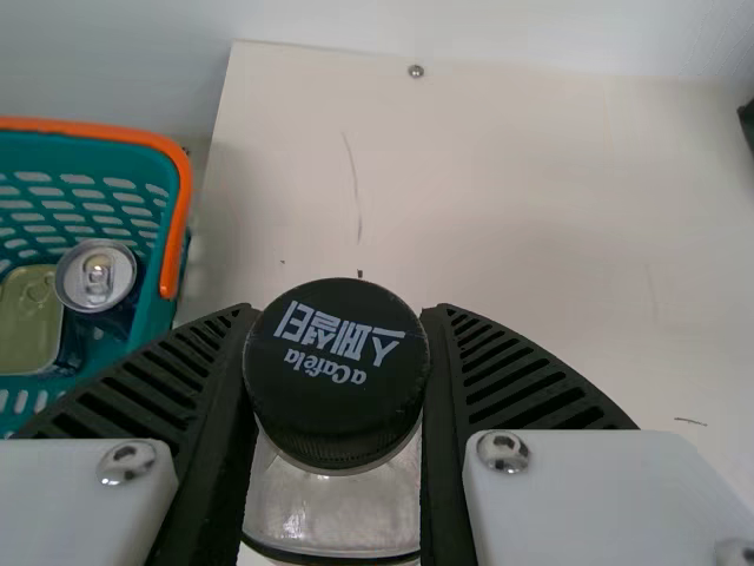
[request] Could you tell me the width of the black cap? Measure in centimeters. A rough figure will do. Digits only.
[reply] 4
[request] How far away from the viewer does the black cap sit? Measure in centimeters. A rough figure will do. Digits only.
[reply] 10
